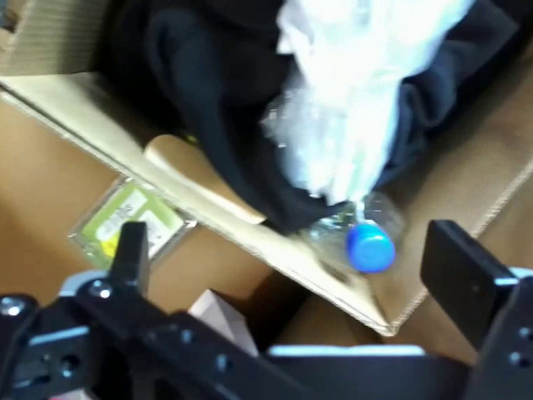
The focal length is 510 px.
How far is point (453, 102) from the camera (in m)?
0.36
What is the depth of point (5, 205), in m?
0.63
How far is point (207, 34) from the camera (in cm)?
32.8
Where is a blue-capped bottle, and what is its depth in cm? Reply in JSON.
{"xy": [370, 246], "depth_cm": 34.8}
